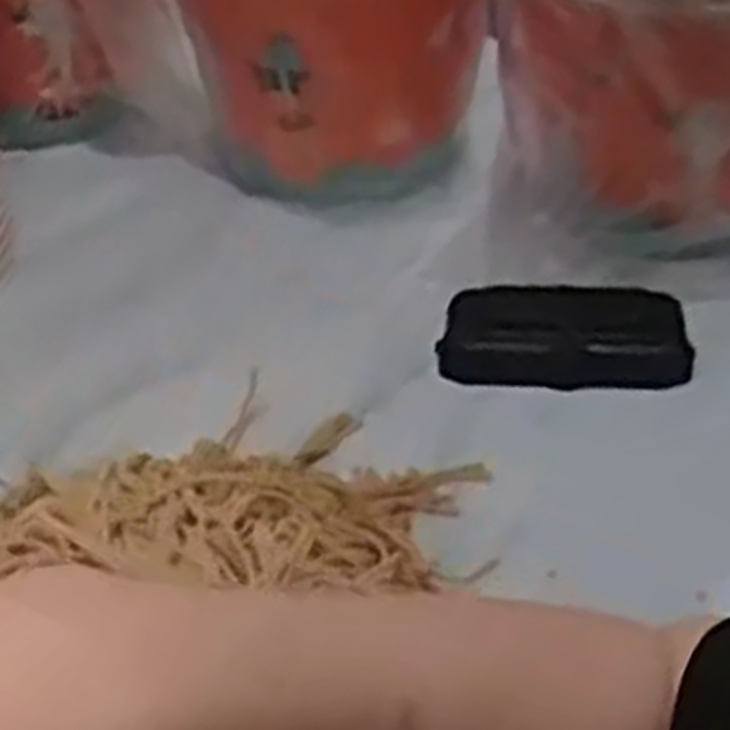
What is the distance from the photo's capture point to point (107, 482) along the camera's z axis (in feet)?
1.787

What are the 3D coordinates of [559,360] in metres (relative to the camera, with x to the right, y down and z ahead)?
(0.082, -0.002, 0.605)

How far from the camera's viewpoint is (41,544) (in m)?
0.433

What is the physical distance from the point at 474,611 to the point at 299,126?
400 millimetres

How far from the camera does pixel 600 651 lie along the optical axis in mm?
356

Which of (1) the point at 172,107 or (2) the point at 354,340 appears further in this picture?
(1) the point at 172,107

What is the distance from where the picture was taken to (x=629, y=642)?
37.0 centimetres

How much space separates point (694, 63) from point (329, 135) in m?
0.181

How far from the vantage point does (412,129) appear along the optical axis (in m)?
0.707

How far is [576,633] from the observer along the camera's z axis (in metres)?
0.356

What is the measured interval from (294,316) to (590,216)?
14.0 centimetres

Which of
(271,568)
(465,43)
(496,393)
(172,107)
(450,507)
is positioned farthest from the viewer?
(172,107)

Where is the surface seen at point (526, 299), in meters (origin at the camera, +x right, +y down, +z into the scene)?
(0.069, -0.028, 0.620)

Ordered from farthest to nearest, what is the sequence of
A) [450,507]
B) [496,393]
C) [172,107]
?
[172,107], [496,393], [450,507]

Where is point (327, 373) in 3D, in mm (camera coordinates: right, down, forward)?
(-16, 4, 634)

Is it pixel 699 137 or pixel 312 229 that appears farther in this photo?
pixel 312 229

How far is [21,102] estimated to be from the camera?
774 millimetres

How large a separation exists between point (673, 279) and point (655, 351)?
3.41 inches

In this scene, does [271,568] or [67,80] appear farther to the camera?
[67,80]

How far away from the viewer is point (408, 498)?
0.555m

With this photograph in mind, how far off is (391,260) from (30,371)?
0.176 meters

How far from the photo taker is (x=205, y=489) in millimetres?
517

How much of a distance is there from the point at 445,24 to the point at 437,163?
0.070m
